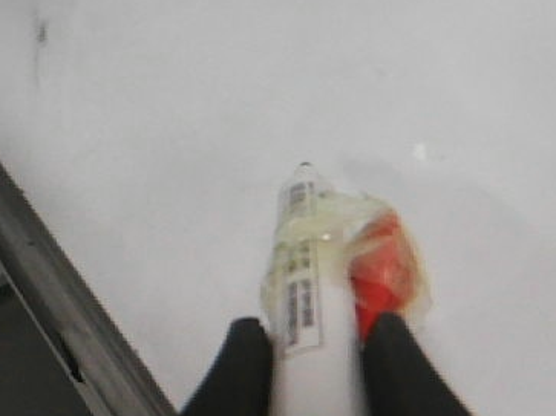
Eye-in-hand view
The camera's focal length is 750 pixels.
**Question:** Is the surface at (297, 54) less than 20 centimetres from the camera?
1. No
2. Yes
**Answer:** 1. No

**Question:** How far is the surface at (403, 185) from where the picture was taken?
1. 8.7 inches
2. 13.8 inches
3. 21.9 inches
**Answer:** 1. 8.7 inches

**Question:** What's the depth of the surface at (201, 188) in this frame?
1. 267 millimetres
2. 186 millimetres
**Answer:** 1. 267 millimetres

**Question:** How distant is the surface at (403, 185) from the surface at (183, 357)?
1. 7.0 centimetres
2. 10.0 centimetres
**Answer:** 2. 10.0 centimetres

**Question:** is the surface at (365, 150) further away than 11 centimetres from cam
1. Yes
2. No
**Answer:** 1. Yes

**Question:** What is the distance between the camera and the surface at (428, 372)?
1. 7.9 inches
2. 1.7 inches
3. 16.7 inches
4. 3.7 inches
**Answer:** 4. 3.7 inches

